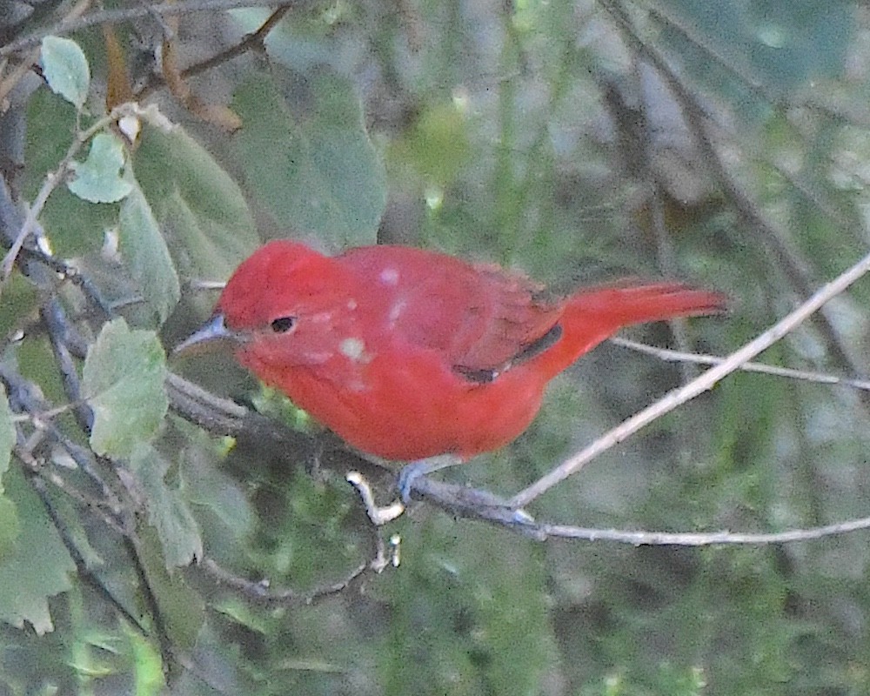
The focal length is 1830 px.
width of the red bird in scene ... 0.07 m.
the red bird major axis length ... 0.17 m.
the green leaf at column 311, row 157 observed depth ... 0.51 m.
